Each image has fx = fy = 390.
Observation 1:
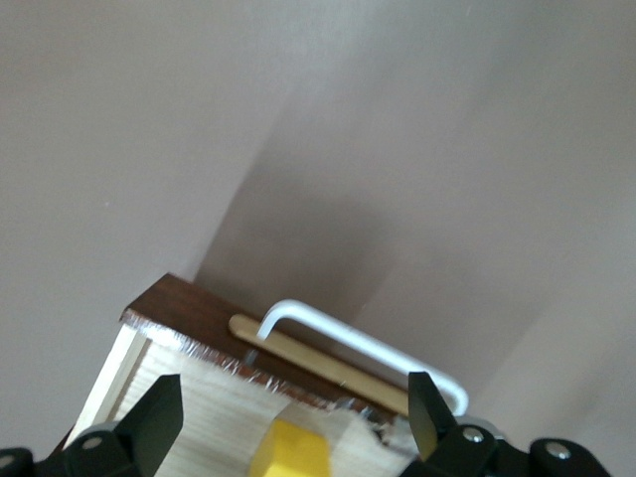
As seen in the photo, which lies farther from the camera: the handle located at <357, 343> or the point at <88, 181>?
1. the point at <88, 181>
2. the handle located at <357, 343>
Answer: 1
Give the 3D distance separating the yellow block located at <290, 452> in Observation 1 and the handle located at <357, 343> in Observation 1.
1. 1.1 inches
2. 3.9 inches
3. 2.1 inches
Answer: 2
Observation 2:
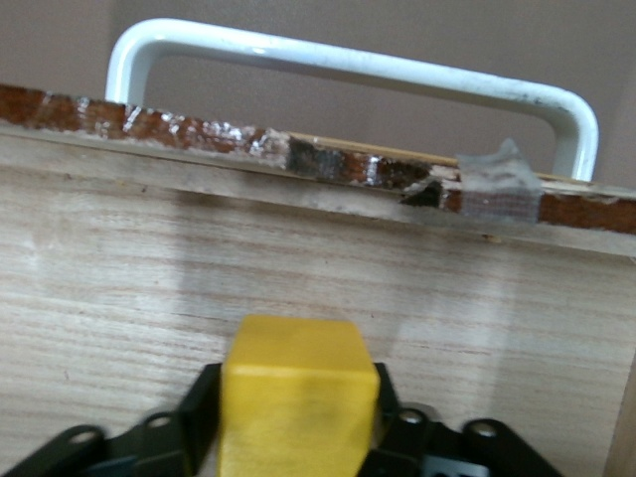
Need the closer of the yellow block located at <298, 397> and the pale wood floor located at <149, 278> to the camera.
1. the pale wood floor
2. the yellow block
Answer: 2
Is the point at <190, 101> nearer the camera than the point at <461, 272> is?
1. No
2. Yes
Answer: 1
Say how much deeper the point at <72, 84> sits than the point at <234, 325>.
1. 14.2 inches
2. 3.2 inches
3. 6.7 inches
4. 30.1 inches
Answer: 2
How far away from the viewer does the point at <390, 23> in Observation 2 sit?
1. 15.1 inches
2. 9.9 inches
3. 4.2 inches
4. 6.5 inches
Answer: 2
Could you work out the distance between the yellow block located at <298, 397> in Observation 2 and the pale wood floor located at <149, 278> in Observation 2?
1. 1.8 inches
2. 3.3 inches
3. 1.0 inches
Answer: 2
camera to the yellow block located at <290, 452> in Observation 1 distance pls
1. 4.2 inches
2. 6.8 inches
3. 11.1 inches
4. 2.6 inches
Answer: 3
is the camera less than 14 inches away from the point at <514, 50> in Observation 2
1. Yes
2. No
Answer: 1
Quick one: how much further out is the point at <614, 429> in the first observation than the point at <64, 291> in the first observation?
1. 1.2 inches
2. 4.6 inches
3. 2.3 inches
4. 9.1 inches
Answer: 3
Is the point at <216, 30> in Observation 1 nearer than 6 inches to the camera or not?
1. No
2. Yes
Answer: 1
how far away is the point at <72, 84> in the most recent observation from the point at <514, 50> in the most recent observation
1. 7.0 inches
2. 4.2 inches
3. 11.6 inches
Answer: 3
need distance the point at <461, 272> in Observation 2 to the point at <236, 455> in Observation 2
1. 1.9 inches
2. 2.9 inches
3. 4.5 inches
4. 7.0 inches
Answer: 3
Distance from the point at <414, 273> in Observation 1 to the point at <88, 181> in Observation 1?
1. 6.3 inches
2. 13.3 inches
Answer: 2
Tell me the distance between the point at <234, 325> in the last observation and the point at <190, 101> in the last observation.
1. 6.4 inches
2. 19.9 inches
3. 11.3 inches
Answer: 1
